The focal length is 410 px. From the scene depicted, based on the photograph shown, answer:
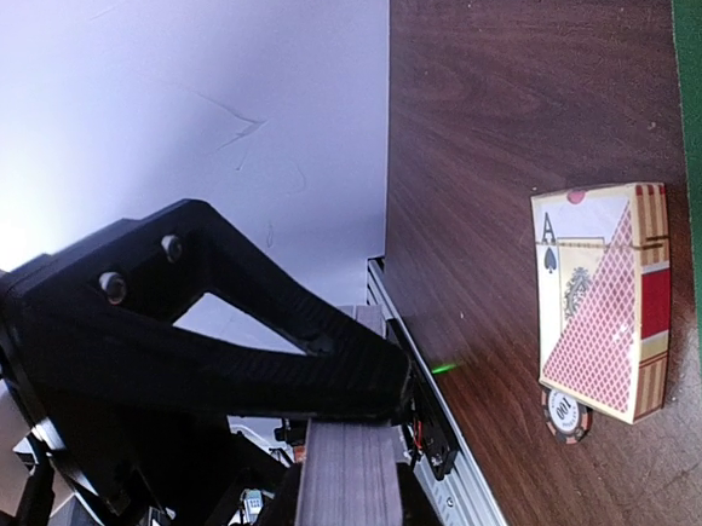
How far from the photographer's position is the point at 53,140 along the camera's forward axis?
16.25 inches

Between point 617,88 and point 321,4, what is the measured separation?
0.35 meters

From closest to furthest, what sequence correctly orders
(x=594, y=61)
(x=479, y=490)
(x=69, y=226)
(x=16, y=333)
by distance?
(x=16, y=333) → (x=594, y=61) → (x=479, y=490) → (x=69, y=226)

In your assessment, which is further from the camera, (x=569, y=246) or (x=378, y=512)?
(x=569, y=246)

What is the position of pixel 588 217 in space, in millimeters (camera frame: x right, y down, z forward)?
(94, -18, 143)

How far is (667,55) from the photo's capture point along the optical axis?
104 millimetres

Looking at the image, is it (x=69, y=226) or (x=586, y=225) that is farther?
(x=69, y=226)

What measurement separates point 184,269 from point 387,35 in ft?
1.35

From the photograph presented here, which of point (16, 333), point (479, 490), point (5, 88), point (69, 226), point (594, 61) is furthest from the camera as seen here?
point (69, 226)

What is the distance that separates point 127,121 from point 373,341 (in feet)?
1.55

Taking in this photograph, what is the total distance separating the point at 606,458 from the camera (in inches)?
6.22

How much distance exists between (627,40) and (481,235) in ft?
0.55

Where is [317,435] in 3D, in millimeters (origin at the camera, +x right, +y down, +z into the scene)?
(-7, 35, 78)

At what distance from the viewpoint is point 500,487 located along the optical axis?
0.27m

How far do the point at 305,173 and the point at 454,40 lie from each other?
27.3 cm

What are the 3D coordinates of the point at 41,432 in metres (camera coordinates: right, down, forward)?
(-0.086, 0.047, 0.085)

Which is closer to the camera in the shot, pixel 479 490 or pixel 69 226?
pixel 479 490

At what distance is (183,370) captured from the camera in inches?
2.60

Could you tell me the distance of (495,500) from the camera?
10.68 inches

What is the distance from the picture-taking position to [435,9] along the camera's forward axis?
27.5 centimetres

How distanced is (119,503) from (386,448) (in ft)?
0.34

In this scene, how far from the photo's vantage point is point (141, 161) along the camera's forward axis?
45.6cm

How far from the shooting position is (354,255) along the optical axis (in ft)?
1.89
